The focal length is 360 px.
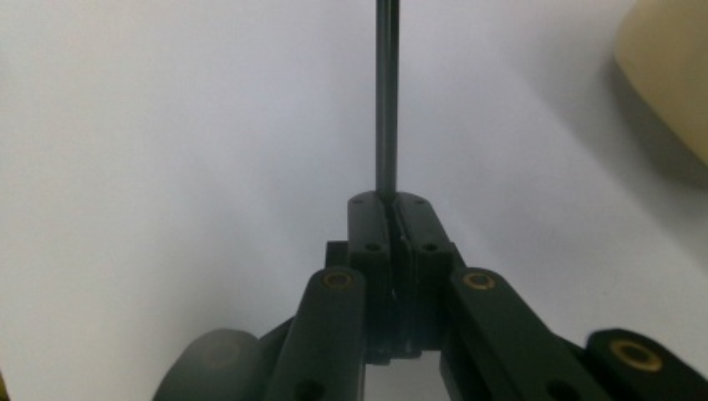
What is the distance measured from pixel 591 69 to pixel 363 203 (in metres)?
0.114

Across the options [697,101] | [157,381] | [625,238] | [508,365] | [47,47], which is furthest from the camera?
[47,47]

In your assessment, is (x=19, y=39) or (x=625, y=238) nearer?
(x=625, y=238)

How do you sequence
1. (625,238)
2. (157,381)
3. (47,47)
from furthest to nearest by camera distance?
(47,47), (157,381), (625,238)

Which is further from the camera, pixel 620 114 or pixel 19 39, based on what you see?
pixel 19 39

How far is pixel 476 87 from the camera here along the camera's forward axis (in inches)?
6.05

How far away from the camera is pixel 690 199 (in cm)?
13.3

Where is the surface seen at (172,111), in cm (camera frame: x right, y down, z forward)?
(-9.0, -4.5, 18.1)

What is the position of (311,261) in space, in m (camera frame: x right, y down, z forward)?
(-0.018, 0.027, 0.158)

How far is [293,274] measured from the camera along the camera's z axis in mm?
158

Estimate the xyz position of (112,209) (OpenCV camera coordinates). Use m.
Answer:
(-0.120, 0.005, 0.180)

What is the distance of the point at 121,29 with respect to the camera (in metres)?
0.193

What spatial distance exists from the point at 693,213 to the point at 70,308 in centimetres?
27.3

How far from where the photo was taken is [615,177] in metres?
0.139

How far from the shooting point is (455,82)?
0.156 meters

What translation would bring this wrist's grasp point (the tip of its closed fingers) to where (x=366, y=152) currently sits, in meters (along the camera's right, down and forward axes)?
(-0.003, -0.029, 0.047)

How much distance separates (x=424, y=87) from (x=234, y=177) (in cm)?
9.6

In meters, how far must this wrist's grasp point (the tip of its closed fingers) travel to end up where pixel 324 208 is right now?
0.052

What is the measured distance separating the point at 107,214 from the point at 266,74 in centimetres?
10.6

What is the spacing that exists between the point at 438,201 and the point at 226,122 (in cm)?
10.6

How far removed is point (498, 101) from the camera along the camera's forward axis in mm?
151

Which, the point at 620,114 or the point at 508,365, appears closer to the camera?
the point at 508,365

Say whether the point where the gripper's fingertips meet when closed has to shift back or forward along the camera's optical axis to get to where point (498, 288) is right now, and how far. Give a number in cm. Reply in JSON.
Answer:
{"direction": "back", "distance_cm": 4.3}

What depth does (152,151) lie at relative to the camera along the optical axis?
0.590ft

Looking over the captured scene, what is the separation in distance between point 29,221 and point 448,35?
0.230 metres

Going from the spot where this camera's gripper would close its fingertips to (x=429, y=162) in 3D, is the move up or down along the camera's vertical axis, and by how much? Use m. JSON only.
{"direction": "up", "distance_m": 0.024}

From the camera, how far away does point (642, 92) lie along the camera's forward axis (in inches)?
5.30
